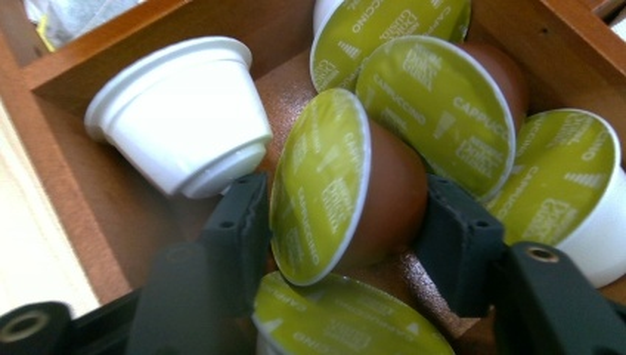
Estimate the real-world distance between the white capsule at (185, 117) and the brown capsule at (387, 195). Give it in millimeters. 55mm
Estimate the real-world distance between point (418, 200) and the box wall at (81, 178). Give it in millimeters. 81mm
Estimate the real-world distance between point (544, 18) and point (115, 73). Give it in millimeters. 117mm
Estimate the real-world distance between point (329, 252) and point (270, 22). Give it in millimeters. 82mm
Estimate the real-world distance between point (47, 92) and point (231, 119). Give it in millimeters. 46mm
